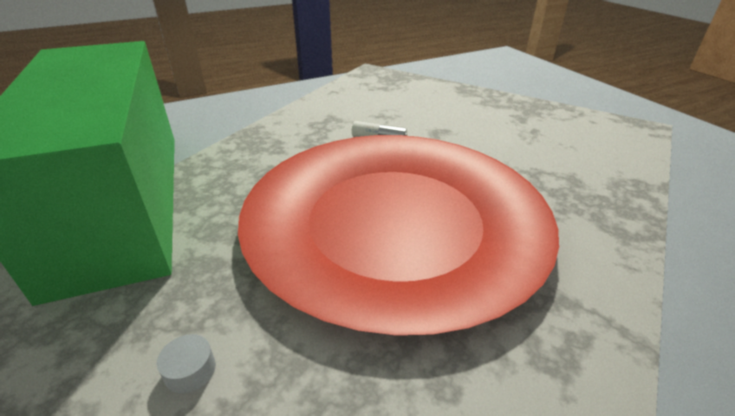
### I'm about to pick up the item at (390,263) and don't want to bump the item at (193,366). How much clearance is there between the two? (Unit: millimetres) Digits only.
39

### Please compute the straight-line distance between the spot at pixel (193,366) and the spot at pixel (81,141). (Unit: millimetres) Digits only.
119

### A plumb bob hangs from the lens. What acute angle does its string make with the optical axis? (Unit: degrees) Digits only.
53

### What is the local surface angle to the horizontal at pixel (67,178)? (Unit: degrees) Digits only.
90

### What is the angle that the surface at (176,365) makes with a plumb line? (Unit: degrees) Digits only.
90

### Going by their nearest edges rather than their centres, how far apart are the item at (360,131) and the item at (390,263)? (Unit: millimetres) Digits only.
8

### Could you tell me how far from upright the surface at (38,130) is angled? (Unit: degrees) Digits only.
90

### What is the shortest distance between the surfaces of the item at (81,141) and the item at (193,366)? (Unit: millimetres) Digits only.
59

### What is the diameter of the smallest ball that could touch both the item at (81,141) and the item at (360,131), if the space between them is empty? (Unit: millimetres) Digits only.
156

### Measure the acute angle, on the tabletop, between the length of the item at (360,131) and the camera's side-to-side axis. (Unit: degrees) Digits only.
17

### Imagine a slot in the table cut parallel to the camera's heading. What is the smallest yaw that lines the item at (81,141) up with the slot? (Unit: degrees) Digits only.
20

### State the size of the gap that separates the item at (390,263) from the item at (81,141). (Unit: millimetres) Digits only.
42

